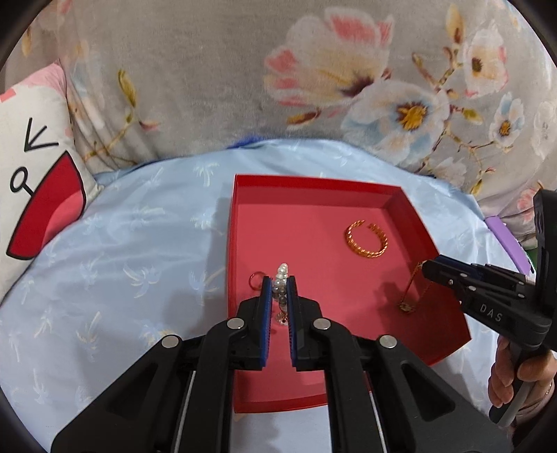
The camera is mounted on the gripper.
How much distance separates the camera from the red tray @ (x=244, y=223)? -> 26.4 centimeters
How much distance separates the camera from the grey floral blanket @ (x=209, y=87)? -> 25.6 centimeters
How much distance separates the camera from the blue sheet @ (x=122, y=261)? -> 20.6 centimeters
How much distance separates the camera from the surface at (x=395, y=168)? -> 35.5 centimeters
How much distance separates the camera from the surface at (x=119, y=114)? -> 25.2 centimeters
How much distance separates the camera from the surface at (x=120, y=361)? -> 13.0 centimeters
